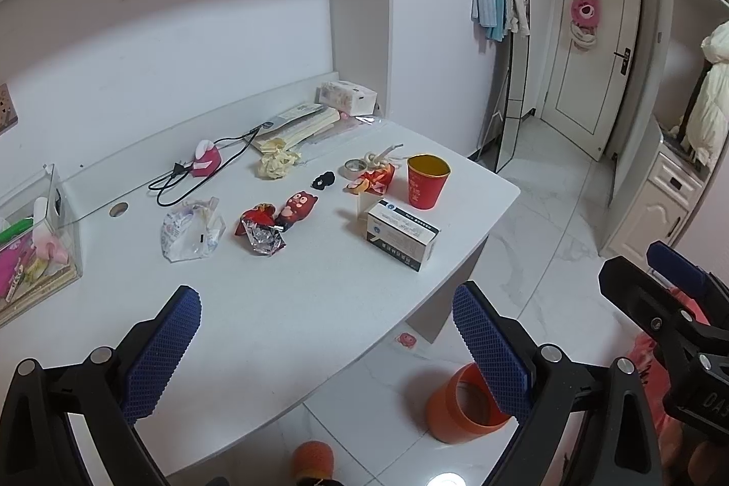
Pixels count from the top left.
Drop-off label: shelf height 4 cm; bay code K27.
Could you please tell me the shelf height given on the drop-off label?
The shelf height given is 4 cm.
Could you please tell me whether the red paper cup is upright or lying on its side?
The red paper cup is standing upright.
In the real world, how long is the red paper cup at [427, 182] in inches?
3.8 inches
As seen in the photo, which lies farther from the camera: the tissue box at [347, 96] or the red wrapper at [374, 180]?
the tissue box
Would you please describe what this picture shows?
A white desk in a tiled room holds a red cup, a small box, crumpled wrappers, a plastic bag and a black cable, with black gripper jaws in the foreground and an orange bin on the floor.
